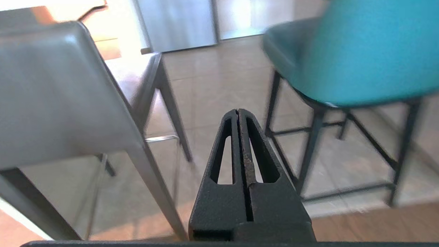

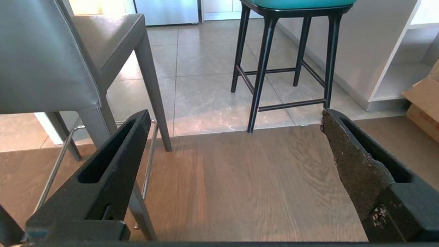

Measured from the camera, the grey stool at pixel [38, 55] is 29.7 centimetres away.
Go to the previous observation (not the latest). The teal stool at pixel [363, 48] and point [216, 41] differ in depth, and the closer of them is the teal stool at pixel [363, 48].
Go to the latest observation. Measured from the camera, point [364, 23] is 106.3 centimetres away.
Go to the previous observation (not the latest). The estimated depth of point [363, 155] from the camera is 103.2 centimetres.
